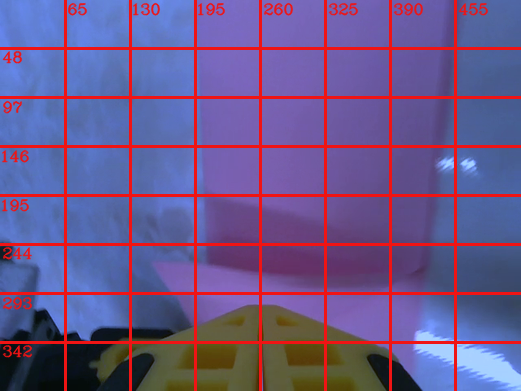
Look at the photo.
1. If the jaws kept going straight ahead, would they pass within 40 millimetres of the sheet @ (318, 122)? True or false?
False.
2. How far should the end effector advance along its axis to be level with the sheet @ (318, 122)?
Around 43 millimetres.
